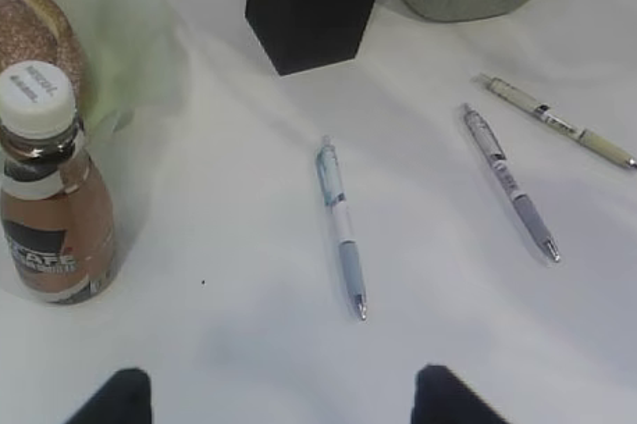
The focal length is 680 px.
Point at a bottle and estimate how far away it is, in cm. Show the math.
Location: (56, 213)
Edge pixels: (0, 195), (97, 169)
Size in pixels = sqrt((97 - 0)^2 + (195 - 169)^2) = 100 px
Physical size ≈ 4.8 cm
Depth = focal length * physical size / size in pixels = 680 * 4.8 / 100 = 32.6 cm
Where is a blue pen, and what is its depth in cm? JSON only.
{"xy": [328, 167], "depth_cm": 49.1}
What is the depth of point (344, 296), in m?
0.450
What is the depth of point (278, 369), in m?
0.417
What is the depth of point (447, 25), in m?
0.607
